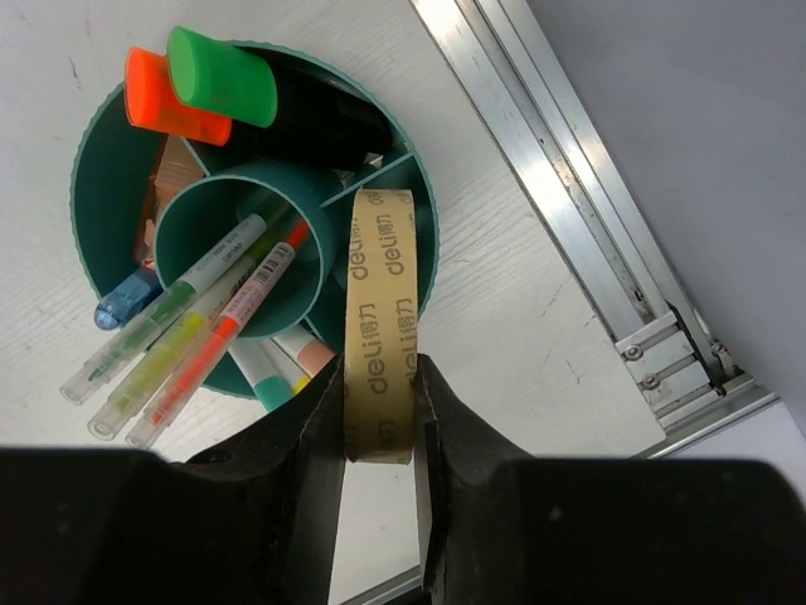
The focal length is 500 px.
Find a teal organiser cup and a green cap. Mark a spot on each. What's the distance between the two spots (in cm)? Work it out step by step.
Teal organiser cup: pixel (116, 160), depth ≈ 20.7 cm
Green cap: pixel (217, 78), depth ≈ 16.1 cm
Gap across the image ≈ 6.2 cm
Depth gap = 20.7 − 16.1 = 4.6 cm
Total distance = √(gap across the image² + depth gap²) = √(6.2² + 4.6²) = 7.7 cm
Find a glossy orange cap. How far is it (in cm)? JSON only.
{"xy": [155, 107], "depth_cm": 16.5}
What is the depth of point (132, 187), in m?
0.223
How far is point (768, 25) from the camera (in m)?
0.144
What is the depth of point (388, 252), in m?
0.135
